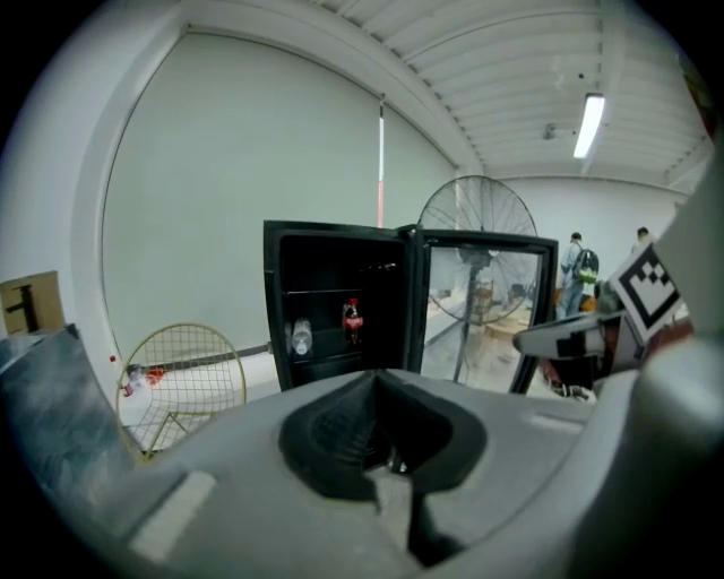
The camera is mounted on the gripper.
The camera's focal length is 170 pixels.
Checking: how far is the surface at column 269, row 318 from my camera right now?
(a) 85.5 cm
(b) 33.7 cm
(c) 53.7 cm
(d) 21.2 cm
(b)

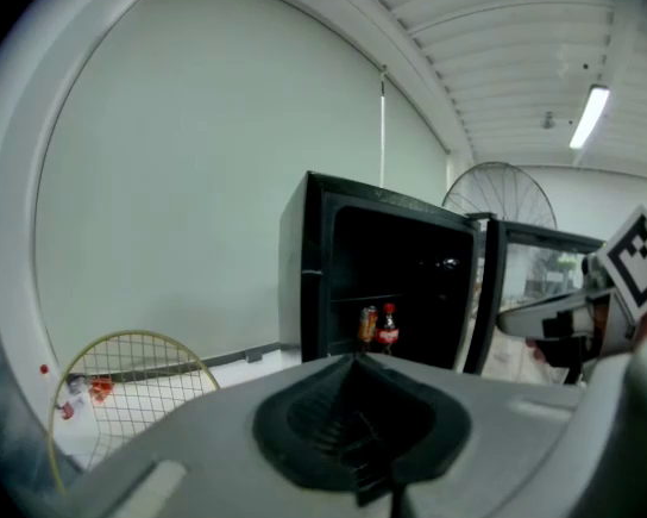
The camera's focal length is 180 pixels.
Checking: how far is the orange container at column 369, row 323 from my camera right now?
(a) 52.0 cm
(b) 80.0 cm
(a)

